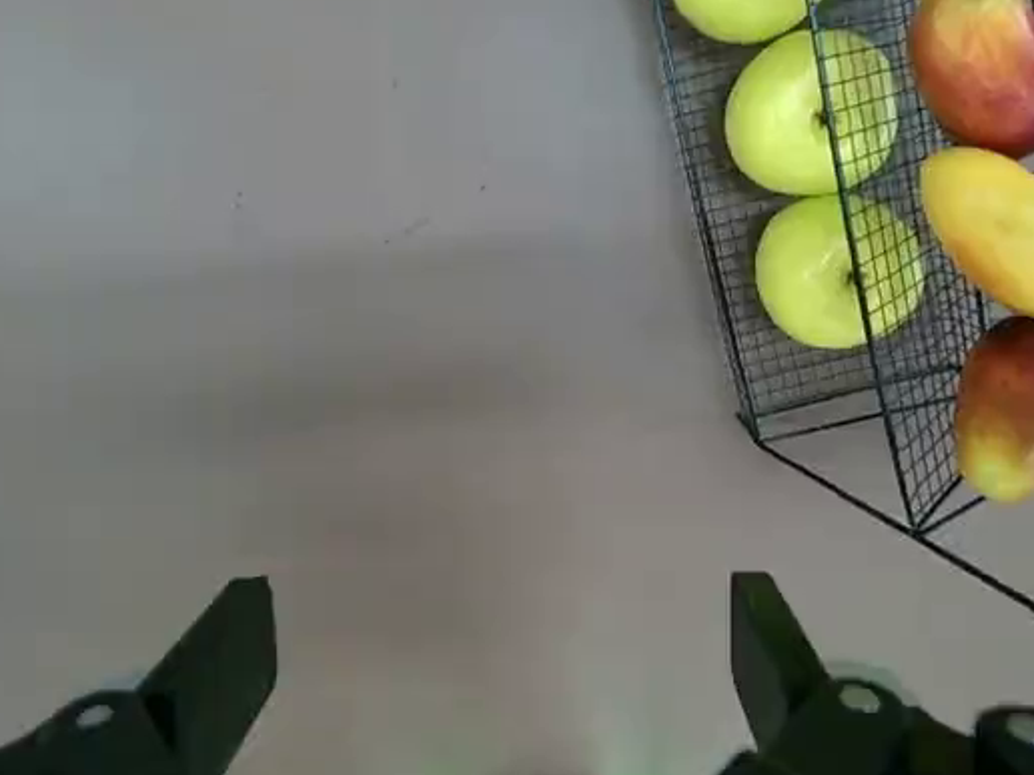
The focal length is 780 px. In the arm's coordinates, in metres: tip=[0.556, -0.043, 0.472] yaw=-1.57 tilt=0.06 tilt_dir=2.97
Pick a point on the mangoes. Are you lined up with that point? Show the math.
Mangoes: at (1004, 231)
Going straight down, the gripper lands at: (549, 272)
Offset right in the picture ≈ 0.232 m
Offset up in the picture ≈ 0.049 m
Picture right, in the arm's axes = (cos(yaw), sin(yaw)) = (cos(-1.57), sin(-1.57)) = (0.001, -1.000)
Picture up, in the arm's axes = (-sin(yaw), cos(yaw)) = (1.000, 0.001)
Move = offset right × picture right + offset up × picture up = 0.232 × (0.001, -1.000) + 0.049 × (1.000, 0.001) = (0.049, -0.232) m
New position = tip + move = (0.556, -0.043) + (0.049, -0.232) = (0.605, -0.275) m
Distance to move = √(0.049² + (-0.232)²) = 0.237 m
Lined up (within 0.02 m)? 0.237 ≥ 0.02, so no
